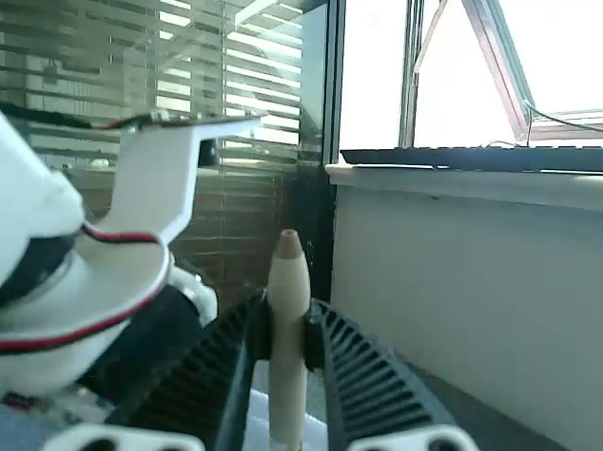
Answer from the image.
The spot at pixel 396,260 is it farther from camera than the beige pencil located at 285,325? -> yes
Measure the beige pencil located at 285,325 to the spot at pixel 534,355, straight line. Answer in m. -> 0.418
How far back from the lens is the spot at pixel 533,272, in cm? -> 43.7
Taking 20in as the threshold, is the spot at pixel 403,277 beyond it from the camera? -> yes
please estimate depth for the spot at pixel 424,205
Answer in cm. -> 56.4
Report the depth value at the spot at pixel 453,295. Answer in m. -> 0.531
